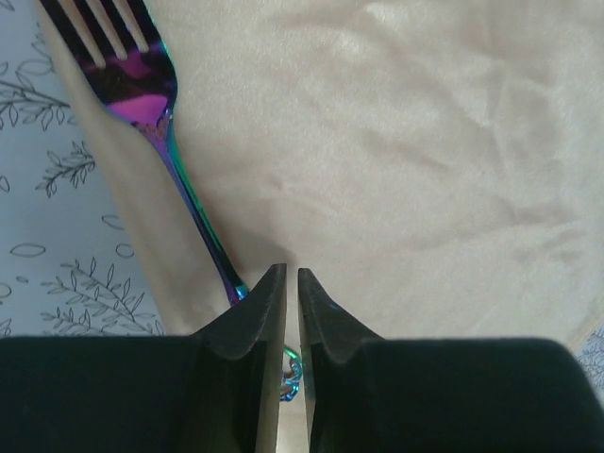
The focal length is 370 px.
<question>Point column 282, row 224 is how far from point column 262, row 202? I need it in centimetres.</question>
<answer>About 1.3 cm, straight-line.</answer>
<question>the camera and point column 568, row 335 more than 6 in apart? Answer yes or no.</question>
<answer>yes</answer>
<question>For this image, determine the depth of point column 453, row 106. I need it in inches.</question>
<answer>It's roughly 6.0 in from the lens.</answer>
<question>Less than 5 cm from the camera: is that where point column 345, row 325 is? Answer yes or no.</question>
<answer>no</answer>
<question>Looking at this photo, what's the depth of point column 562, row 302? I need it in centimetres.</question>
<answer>21.7 cm from the camera.</answer>
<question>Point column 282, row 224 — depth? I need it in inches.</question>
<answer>Around 6.0 in.</answer>
